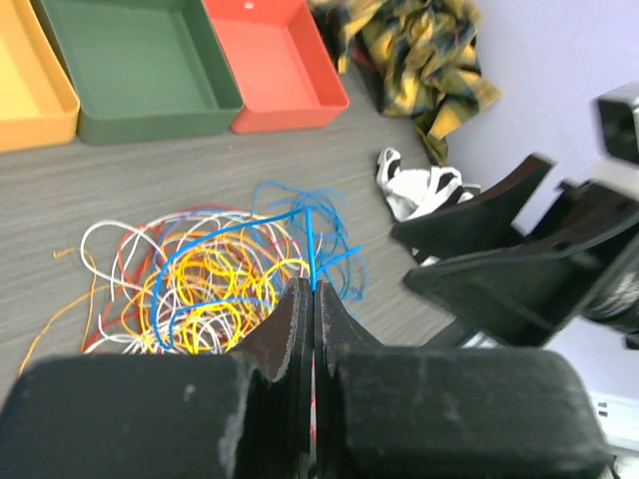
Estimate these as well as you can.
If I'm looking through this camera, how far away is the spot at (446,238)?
About 289 mm.
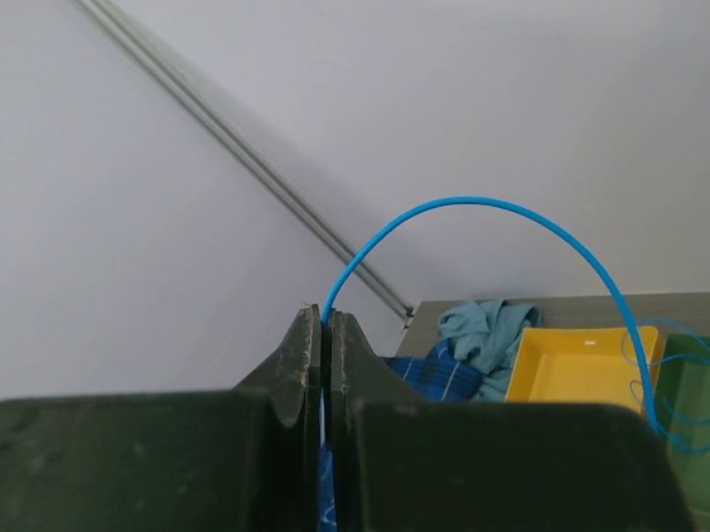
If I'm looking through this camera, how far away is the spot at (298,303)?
About 959 mm.
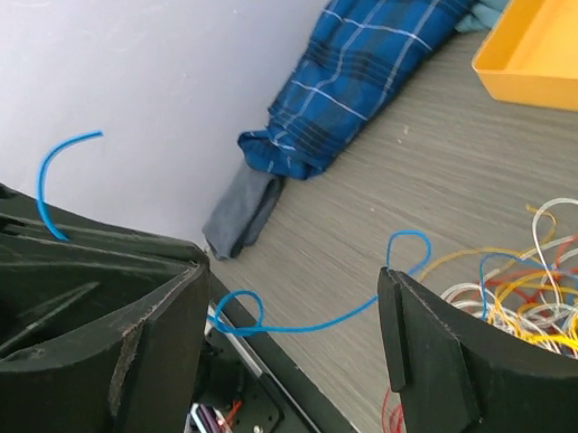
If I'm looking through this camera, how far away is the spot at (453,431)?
About 80 mm.
